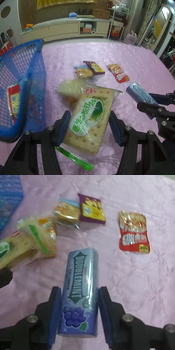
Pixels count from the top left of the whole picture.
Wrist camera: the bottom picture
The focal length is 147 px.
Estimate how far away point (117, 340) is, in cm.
6.4
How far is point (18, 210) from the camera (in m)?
0.32
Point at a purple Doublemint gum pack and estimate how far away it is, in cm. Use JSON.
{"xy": [81, 289], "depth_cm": 10.9}
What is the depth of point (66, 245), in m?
0.27
